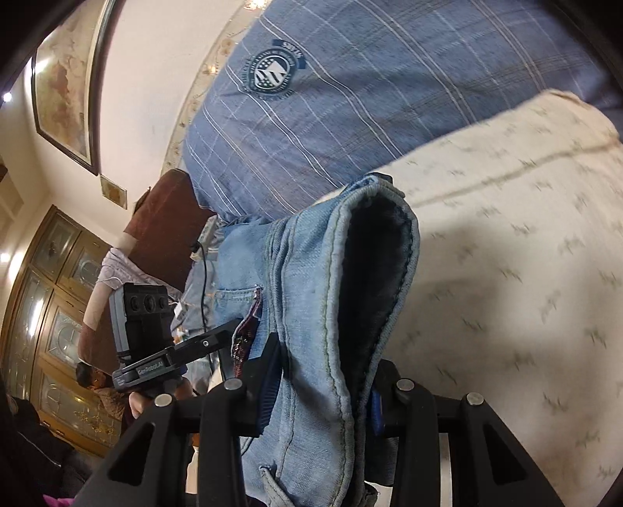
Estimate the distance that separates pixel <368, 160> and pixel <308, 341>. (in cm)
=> Approx. 40 centimetres.
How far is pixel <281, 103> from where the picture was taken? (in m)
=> Approx. 0.39 metres.
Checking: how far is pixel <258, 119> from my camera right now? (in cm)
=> Approx. 44 centimetres.
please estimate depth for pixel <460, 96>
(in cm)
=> Approx. 23 centimetres.
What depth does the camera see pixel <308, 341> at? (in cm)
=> Approx. 10 centimetres.
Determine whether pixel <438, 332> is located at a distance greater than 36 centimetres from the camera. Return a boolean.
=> False
